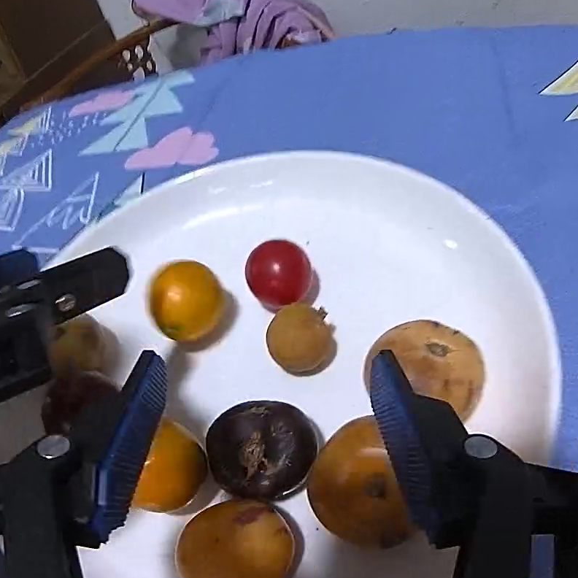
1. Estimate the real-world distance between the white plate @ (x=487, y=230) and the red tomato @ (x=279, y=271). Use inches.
3.7 inches
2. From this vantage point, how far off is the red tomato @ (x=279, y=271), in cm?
20.0 centimeters
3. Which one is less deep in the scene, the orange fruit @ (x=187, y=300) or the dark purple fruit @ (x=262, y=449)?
The dark purple fruit
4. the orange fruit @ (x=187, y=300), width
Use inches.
1.4 inches
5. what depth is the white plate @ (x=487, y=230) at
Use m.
0.181 meters
